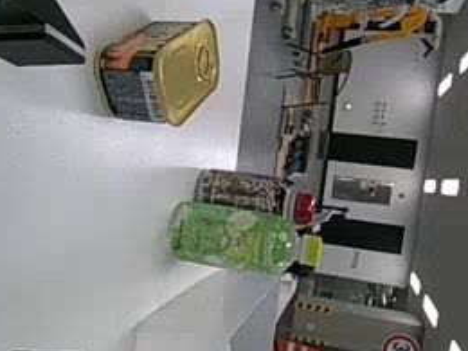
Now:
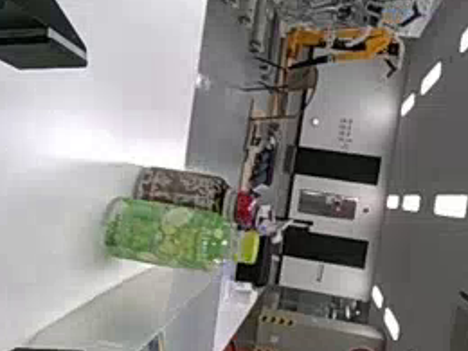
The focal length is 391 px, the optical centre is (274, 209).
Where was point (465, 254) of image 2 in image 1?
out of view
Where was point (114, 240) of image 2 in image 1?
[180, 244]
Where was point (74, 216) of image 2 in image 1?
[145, 224]
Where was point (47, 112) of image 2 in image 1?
[122, 125]
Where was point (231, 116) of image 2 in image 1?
[265, 105]
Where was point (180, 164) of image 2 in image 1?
[234, 163]
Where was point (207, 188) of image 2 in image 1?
[268, 189]
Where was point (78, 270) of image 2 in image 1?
[149, 276]
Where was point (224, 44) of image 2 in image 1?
[256, 32]
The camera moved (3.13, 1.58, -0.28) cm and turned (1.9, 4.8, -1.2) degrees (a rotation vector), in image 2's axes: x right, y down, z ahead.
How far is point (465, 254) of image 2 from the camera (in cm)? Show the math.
Match in image 1: out of view, so can't triangulate
Depth ≈ 451.6 cm
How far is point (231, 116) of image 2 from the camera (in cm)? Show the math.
Match in image 1: (265, 105)
Lens distortion: small
With the camera's turn undone = (265, 105) rotated by (-1.9, -4.8, 1.2) degrees = (234, 118)
Parallax in x = 234 - 231 = 3 px, too small to triangulate
Depth ≈ 394.8 cm
